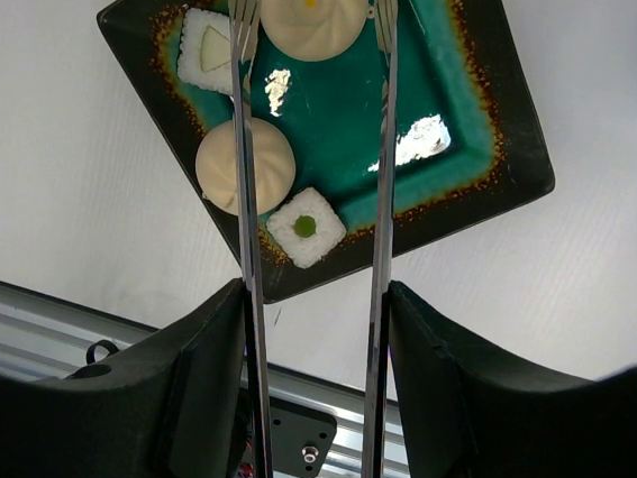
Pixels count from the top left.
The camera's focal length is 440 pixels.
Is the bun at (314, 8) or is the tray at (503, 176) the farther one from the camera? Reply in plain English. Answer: When the bun at (314, 8) and the tray at (503, 176) are compared by camera distance, the farther is the tray.
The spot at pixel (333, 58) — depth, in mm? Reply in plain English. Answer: The depth of the spot at pixel (333, 58) is 258 mm.
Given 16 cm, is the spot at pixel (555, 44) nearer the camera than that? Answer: no
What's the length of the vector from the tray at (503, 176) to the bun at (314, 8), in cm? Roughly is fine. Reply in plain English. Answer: Taking depth into account, the tray at (503, 176) and the bun at (314, 8) are 15 cm apart.
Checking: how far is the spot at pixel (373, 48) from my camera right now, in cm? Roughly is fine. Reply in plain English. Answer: The spot at pixel (373, 48) sits 25 cm from the camera.
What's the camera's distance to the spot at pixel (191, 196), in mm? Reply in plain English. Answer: The spot at pixel (191, 196) lies at roughly 308 mm from the camera.
